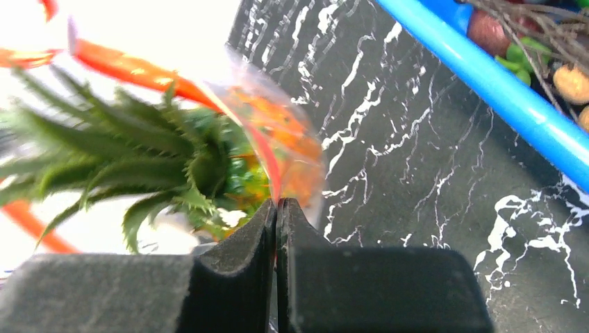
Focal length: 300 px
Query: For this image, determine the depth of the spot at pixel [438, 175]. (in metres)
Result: 0.302 m
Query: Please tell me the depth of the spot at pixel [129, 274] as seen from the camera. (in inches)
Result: 1.3 in
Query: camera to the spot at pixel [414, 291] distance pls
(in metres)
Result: 0.031 m
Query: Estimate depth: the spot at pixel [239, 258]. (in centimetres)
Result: 7.6 cm
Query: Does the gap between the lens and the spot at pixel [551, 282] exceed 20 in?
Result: no
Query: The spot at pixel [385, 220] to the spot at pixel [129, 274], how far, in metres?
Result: 0.326 m
